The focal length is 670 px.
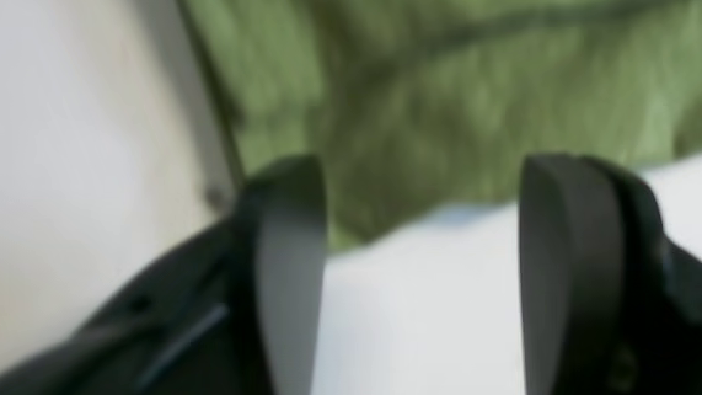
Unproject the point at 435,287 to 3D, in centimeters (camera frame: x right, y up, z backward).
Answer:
(2.1, -2.2, -16.2)

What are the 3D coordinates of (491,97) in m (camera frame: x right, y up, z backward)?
(0.034, 0.023, -0.157)

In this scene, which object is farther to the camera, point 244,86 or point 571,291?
point 244,86

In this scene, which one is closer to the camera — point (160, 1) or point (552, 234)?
point (552, 234)

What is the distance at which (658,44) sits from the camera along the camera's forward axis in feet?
0.511

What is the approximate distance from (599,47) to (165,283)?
118mm

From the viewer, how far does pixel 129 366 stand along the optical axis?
0.245 ft

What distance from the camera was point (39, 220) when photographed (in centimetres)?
16.8

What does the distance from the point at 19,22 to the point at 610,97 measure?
0.463 feet

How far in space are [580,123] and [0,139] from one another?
13.7cm

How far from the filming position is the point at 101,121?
0.553 feet

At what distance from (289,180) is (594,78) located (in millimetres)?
90

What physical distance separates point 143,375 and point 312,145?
0.305 feet

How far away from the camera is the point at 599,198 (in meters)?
0.085

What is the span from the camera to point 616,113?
0.155m

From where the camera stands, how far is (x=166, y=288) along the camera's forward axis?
0.284ft

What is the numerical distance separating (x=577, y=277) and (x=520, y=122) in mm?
81

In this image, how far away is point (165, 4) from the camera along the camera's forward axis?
169 mm

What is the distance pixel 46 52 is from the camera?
17.0 cm

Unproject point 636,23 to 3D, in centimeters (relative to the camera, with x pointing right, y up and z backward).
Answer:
(6.9, 4.2, -15.6)
